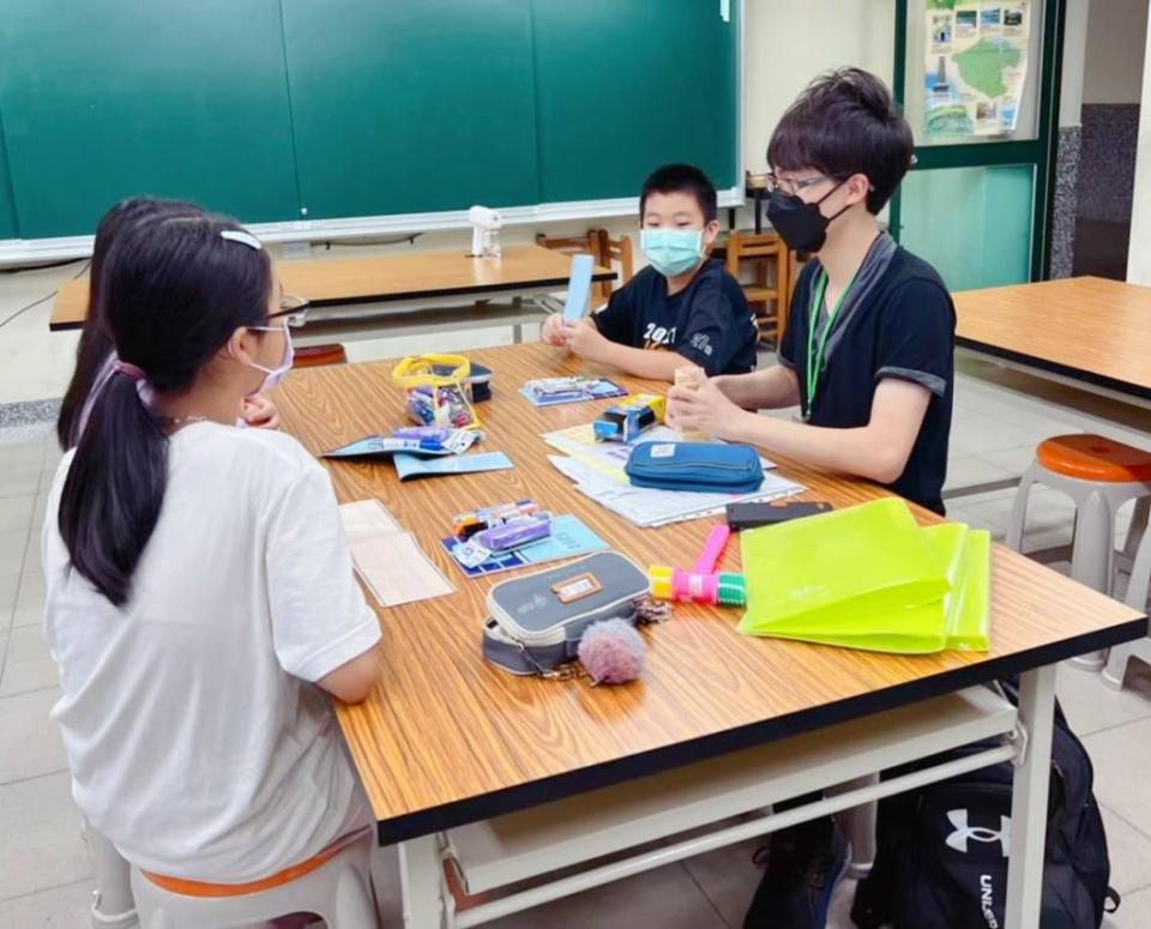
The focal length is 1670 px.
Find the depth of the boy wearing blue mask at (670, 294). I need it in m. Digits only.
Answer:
3.64
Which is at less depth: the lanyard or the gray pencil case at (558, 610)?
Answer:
gray pencil case
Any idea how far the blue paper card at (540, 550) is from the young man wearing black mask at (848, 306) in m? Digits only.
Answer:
0.72
